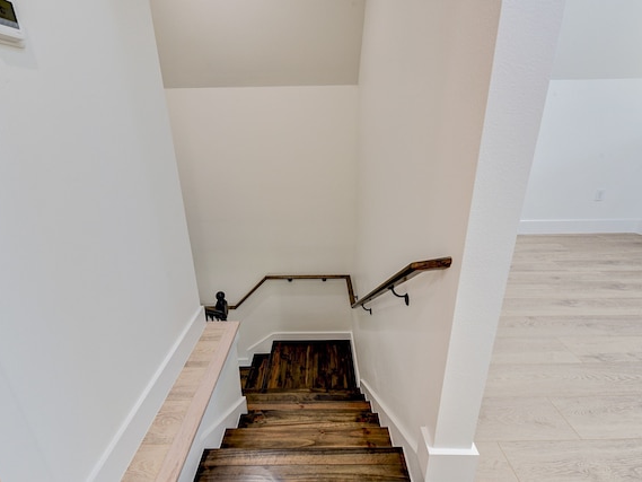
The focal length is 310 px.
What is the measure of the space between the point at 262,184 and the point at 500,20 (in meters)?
2.72

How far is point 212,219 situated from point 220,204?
0.66ft

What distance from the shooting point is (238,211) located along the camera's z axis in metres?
3.32

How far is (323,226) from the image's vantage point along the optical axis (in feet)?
11.2

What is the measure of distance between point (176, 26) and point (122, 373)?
2480 millimetres

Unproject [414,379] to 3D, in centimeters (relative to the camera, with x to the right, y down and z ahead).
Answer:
(38, 57, 127)

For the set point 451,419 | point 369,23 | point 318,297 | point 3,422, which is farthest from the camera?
point 318,297

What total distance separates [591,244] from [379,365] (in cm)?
263

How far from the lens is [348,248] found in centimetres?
351

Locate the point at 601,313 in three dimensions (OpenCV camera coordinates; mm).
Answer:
(1803, 464, 2019)

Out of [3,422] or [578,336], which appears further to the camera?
[578,336]

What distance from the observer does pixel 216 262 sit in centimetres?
356

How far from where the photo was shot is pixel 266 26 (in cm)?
236

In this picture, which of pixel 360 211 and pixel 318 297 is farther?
pixel 318 297

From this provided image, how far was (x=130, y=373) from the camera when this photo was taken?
1.12m

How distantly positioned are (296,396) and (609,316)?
7.54ft

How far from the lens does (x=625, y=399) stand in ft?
4.64

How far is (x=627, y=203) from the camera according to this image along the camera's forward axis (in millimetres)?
3251

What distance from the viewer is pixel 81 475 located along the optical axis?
88 cm

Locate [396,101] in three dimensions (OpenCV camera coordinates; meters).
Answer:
(0.36, -0.66, 1.48)

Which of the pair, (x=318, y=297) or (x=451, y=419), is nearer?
(x=451, y=419)

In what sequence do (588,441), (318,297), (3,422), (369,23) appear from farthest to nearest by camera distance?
(318,297) > (369,23) > (588,441) > (3,422)

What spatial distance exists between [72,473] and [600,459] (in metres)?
1.77
